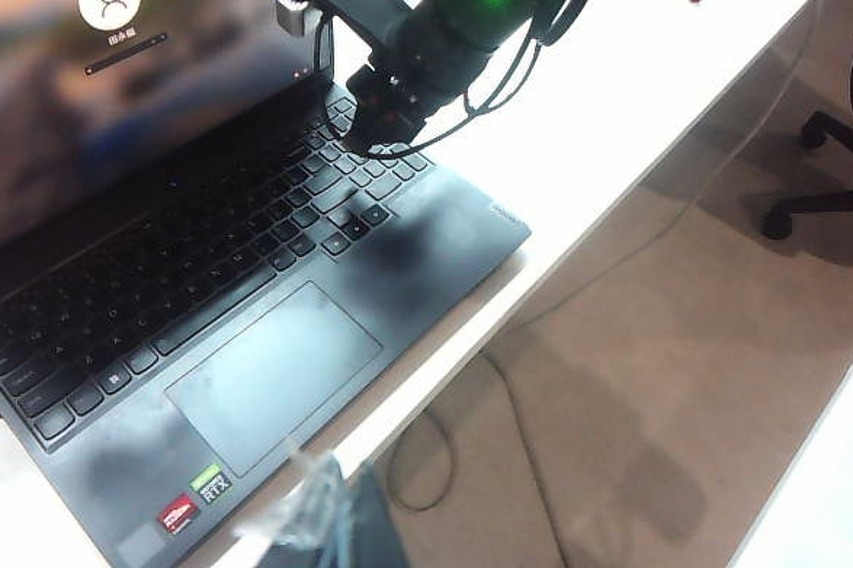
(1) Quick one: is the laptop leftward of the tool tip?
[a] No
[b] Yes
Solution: b
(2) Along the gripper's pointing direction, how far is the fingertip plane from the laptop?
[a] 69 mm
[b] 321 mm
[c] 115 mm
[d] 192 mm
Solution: b
